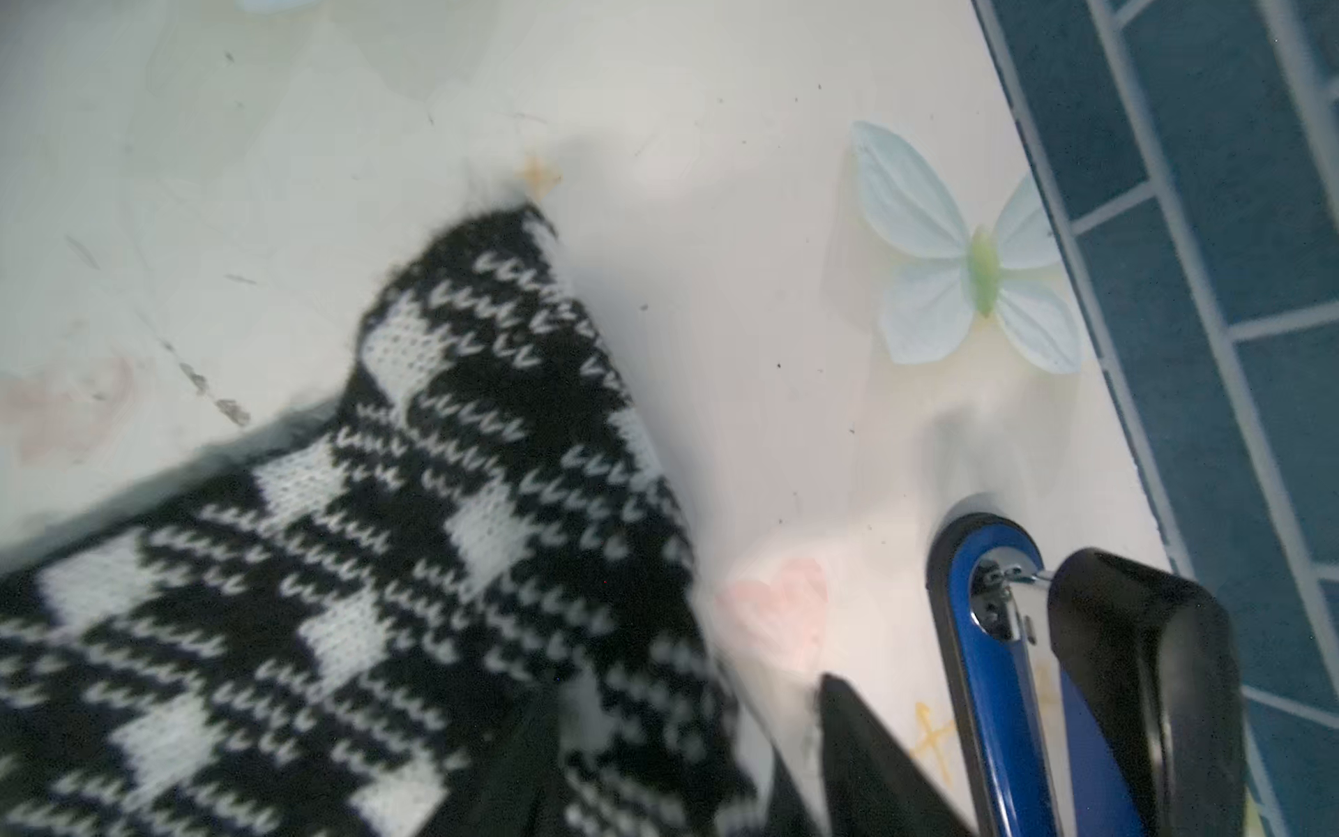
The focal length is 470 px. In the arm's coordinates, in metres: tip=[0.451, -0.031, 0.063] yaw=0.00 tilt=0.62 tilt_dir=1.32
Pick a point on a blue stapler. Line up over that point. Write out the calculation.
Blue stapler: pixel (1005, 688)
Spot straight below the gripper: (644, 627)
Offset right in the image: about 0.119 m
Offset up in the image: about -0.021 m
Image right, in the arm's axes = (cos(yaw), sin(yaw)) = (cos(0.00), sin(0.00)) = (1.000, 0.000)
Image up, in the arm's axes = (-sin(yaw), cos(yaw)) = (0.000, 1.000)
Move = offset right * image right + offset up * image up = 0.119 * (1.000, 0.000) + (-0.021) * (0.000, 1.000) = (0.119, -0.021) m
Goal = tip + move = (0.451, -0.031) + (0.119, -0.021) = (0.570, -0.052) m
Length of the move = sqrt(0.119^2 + (-0.021)^2) = 0.121 m
Lined up already (within 0.02 m)? 0.121 >= 0.02, so no
